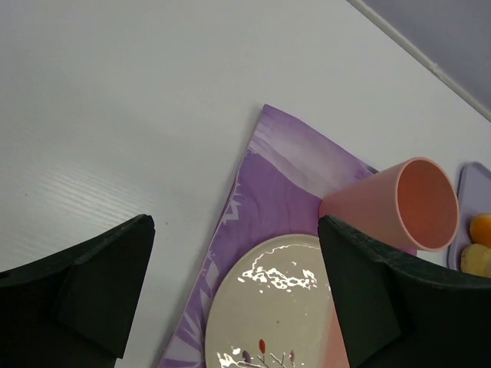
The side of the gripper that the cup @ (394, 220) is on is the right.
